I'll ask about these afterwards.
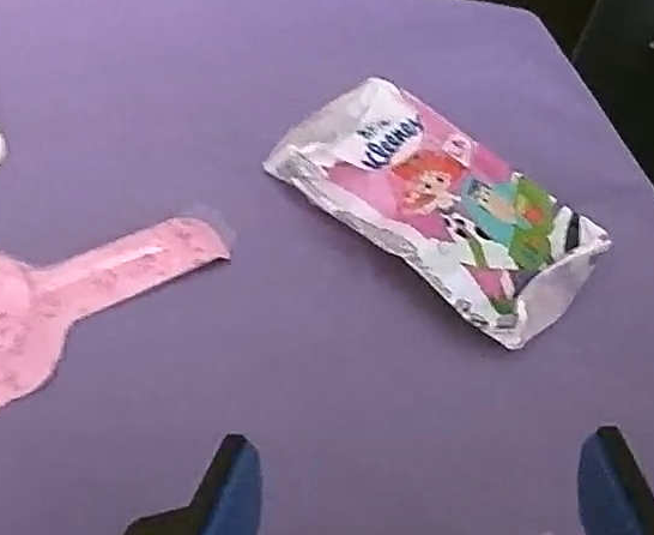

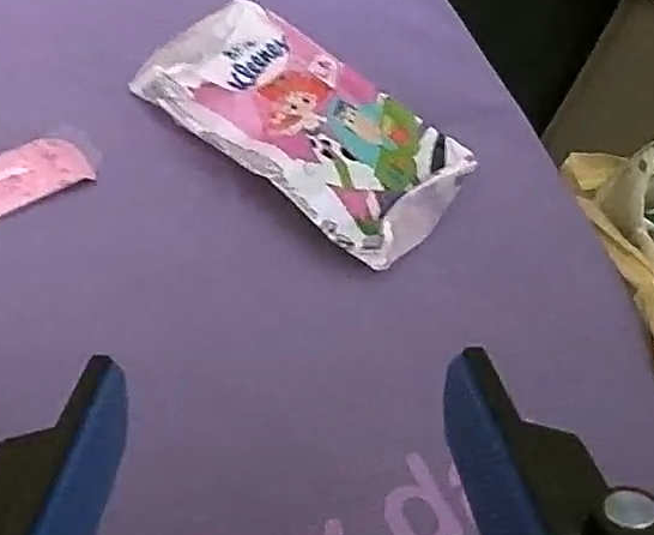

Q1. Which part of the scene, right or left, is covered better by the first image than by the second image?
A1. Left.

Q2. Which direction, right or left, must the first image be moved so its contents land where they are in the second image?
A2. Left.

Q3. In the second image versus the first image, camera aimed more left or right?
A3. Right.

